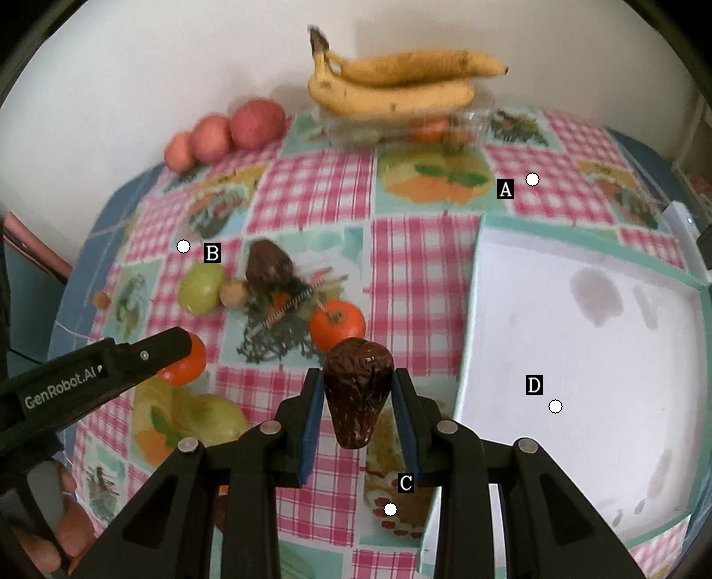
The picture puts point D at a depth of 13.7 cm.
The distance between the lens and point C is 14.0 cm.
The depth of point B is 27.1 cm.
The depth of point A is 20.7 cm.
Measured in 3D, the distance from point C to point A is 30.7 cm.
